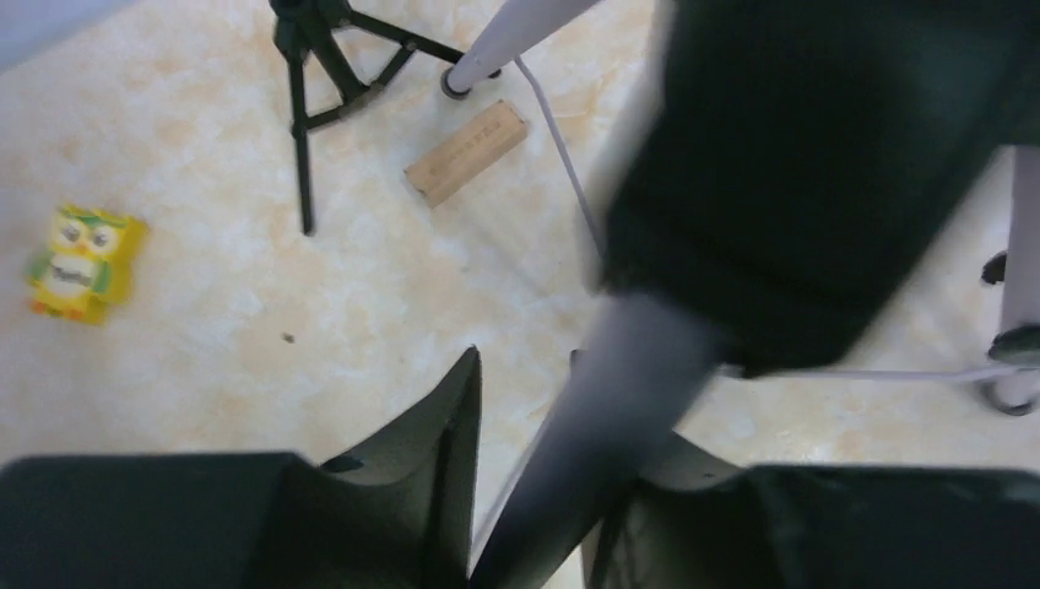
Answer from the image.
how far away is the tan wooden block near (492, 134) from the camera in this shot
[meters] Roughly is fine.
I'd say 0.32 m.
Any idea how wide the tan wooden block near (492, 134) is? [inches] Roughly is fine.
Approximately 1 in.
